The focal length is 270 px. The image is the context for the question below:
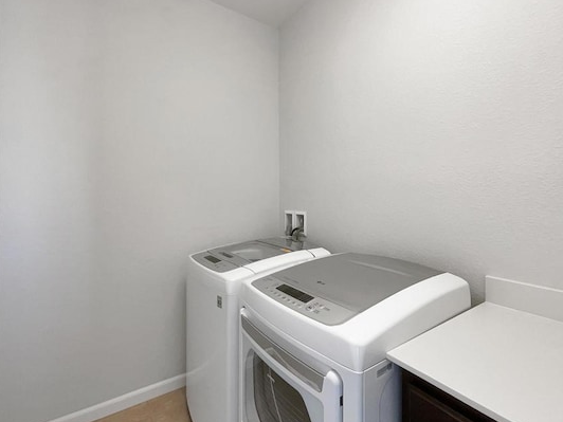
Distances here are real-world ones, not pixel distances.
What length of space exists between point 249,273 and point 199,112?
3.83 ft

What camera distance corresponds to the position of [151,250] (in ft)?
5.37

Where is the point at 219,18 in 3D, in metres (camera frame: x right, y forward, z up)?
(-0.41, 1.79, 1.30)

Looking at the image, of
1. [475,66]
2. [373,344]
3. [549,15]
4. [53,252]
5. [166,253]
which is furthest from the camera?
[166,253]

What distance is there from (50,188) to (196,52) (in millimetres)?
1147

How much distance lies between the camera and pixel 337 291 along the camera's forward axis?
0.84 meters

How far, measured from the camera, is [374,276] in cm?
93

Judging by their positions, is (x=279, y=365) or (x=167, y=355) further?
(x=167, y=355)

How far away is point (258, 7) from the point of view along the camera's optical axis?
71.3 inches

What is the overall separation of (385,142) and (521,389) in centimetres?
104

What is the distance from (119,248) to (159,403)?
961 millimetres

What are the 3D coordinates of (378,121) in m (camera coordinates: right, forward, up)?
(0.49, 1.31, 0.45)

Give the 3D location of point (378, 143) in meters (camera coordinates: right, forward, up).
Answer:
(0.49, 1.32, 0.34)

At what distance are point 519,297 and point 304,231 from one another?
3.86 ft

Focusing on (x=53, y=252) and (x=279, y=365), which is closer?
(x=279, y=365)

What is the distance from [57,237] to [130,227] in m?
0.32

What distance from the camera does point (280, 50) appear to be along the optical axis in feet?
6.68

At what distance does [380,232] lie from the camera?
4.39 ft

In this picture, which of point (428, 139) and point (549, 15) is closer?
point (549, 15)

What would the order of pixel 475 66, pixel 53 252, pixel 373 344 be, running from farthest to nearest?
pixel 53 252 > pixel 475 66 > pixel 373 344

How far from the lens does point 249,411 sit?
103 cm

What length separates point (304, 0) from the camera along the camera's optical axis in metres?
1.73

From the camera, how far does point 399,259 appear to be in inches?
46.7
